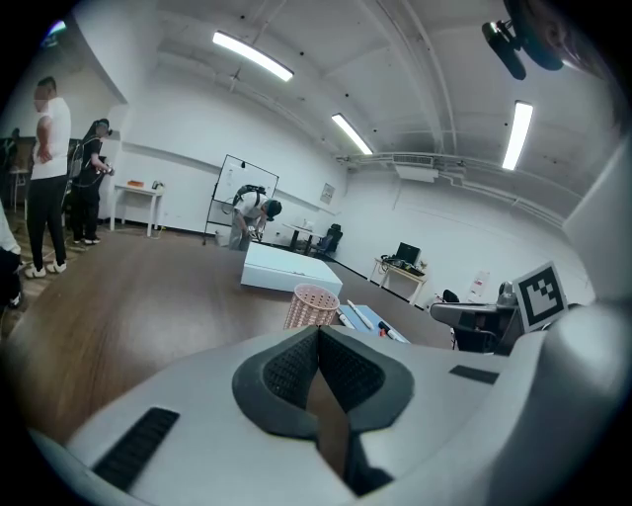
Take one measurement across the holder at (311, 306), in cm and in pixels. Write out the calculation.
Real size ~ 7.4 cm
Opposite edges: (291, 304), (334, 316)
Size in the image = sqrt((334 - 291)**2 + (316 - 304)**2) = 45 px
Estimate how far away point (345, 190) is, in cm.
471.1
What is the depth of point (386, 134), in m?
2.653
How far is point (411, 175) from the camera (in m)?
2.965
